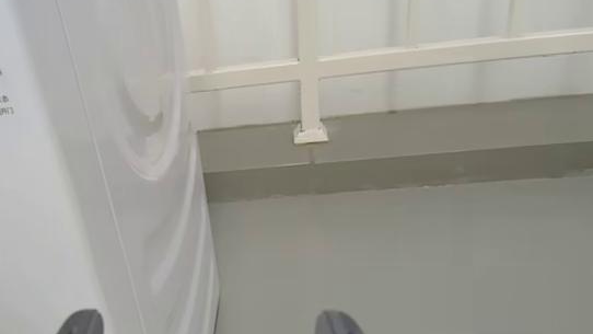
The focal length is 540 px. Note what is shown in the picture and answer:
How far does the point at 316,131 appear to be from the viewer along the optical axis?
1.137m

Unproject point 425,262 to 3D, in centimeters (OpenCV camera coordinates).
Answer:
(19.9, 15.0, 86.8)

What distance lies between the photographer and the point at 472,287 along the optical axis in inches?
31.71

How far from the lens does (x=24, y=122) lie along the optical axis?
26.9 cm

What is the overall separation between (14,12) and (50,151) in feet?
0.237

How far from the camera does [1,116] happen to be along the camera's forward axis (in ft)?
0.876

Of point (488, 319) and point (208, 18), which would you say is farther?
point (208, 18)

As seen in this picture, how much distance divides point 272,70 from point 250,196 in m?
0.250

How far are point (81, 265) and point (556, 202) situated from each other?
2.930 ft

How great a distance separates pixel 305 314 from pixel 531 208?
1.492 ft

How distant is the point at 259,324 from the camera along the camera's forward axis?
761 mm

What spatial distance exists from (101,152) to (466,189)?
85.0 centimetres

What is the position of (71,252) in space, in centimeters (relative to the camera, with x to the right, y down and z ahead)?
(-13.4, 5.1, 30.4)

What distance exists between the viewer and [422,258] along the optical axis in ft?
2.883

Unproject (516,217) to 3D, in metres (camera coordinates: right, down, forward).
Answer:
(0.364, 0.088, 0.963)

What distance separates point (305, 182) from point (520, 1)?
0.492 m

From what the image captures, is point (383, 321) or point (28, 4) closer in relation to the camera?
point (28, 4)

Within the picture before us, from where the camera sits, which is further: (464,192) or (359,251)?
(464,192)

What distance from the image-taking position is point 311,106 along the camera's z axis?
1.108 meters

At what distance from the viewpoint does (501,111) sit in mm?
1212

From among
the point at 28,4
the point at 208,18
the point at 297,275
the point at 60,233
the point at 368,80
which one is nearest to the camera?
the point at 28,4

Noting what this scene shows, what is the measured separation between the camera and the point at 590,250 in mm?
869

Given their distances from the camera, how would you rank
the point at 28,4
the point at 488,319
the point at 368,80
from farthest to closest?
1. the point at 368,80
2. the point at 488,319
3. the point at 28,4
